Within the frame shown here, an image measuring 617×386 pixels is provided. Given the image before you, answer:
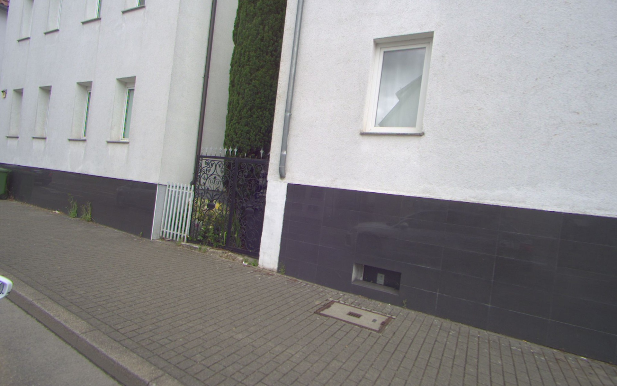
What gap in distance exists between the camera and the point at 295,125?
17.6ft

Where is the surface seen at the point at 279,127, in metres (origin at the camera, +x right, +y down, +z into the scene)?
(-0.52, -1.23, 5.49)

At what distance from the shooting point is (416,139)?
14.5 ft

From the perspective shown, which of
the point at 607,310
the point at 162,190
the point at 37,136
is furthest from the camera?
the point at 37,136

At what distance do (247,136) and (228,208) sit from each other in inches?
73.6

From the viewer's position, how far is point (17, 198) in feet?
32.1

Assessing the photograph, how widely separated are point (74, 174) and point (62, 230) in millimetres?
2244

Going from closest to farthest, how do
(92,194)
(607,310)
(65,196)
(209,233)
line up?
(607,310) → (209,233) → (92,194) → (65,196)

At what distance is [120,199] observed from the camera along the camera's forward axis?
737 cm

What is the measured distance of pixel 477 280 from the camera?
13.1ft

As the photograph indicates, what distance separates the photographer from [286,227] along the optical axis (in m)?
5.29

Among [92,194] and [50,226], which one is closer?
[50,226]

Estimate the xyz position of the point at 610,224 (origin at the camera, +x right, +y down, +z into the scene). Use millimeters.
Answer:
(3239, 238, 3414)

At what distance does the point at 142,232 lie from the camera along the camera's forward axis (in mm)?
6867

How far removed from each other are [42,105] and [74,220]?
4276mm

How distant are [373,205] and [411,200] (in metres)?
0.55

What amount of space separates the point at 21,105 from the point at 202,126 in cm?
718

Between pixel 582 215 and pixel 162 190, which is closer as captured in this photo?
pixel 582 215

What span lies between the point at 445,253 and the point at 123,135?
25.3 ft

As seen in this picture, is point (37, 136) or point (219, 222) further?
point (37, 136)

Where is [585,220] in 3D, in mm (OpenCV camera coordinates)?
(3050, 196, 3514)

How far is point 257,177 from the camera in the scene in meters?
6.63

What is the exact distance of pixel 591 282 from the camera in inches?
137
